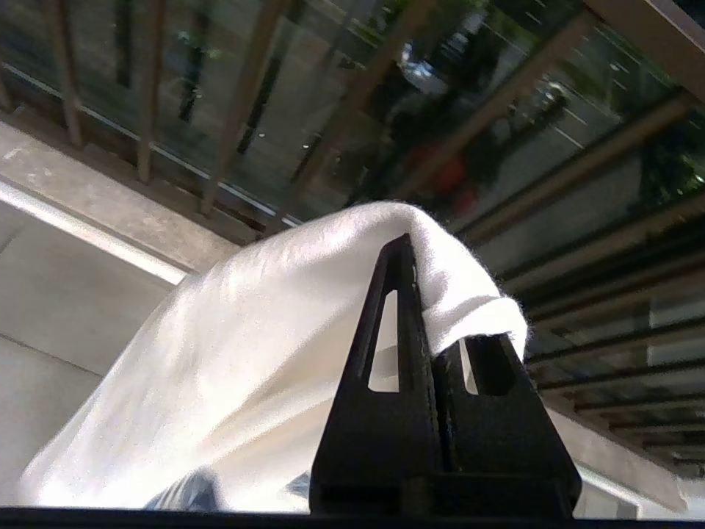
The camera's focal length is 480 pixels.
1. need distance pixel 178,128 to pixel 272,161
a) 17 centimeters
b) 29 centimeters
a
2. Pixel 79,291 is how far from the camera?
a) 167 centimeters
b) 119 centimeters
b
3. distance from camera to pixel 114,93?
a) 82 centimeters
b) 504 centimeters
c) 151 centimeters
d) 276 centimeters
a
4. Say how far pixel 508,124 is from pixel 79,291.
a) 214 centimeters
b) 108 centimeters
b
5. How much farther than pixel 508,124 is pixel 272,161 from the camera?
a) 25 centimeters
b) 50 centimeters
a
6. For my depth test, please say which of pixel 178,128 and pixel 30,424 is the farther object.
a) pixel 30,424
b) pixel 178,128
a
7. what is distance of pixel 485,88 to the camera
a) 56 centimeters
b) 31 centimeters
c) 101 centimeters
a
